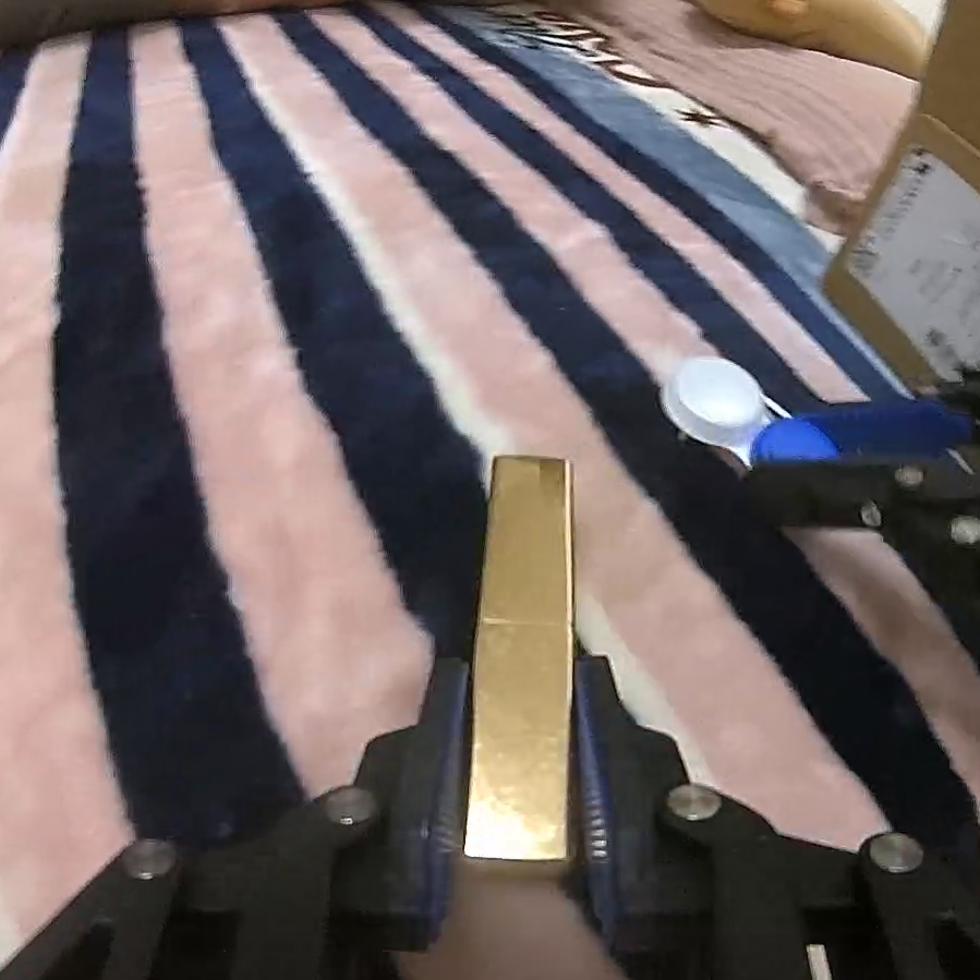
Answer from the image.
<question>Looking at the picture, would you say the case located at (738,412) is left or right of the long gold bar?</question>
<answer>right</answer>
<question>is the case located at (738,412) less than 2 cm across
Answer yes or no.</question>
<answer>no</answer>
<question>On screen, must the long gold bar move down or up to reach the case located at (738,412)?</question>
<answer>up</answer>
